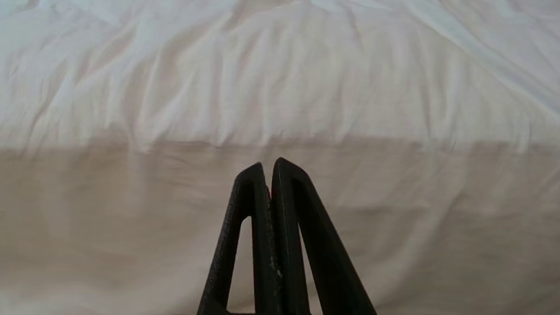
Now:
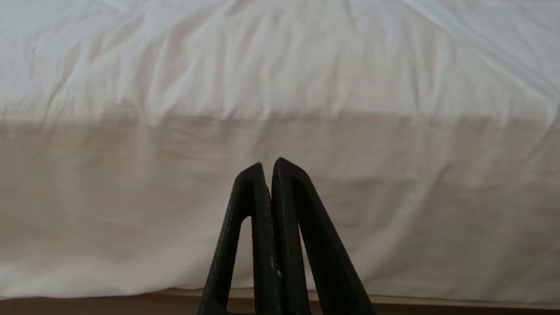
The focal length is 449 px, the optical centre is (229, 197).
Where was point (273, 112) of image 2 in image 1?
[272, 137]
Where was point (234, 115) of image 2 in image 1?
[231, 140]
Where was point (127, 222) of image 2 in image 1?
[118, 251]
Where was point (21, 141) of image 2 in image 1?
[2, 167]
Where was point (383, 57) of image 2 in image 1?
[391, 76]
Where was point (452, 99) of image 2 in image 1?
[466, 122]
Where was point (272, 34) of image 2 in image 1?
[271, 51]
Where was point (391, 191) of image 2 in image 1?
[400, 220]
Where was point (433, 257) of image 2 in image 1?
[444, 286]
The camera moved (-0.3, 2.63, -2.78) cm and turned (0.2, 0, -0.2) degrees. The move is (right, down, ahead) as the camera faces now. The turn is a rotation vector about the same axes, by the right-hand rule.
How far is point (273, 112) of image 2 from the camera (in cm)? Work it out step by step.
Same point in image 1: (272, 137)
Lens distortion: small
Without the rotation = (272, 137) rotated by (-0.2, 0, 0.2) degrees = (272, 139)
Disparity in y = 139 - 112 = 27 px
Pixels from centre = 139 - 197 = -58 px
Depth = (focal length * move down - pixels from centre * move ahead) / disparity = (449 * 2.63 - (-58) * (-2.78)) / 27 = (1180.87 - 161.24) / 27 = 1019.63 / 27 = 37.8 cm
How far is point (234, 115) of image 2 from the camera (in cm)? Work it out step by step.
Same point in image 1: (231, 140)
Lens distortion: small
Without the rotation = (231, 140) rotated by (-0.2, 0, 0.2) degrees = (231, 142)
Disparity in y = 142 - 115 = 27 px
Pixels from centre = 142 - 197 = -55 px
Depth = (focal length * move down - pixels from centre * move ahead) / disparity = (449 * 2.63 - (-55) * (-2.78)) / 27 = (1180.87 - 152.9) / 27 = 1027.97 / 27 = 38.1 cm
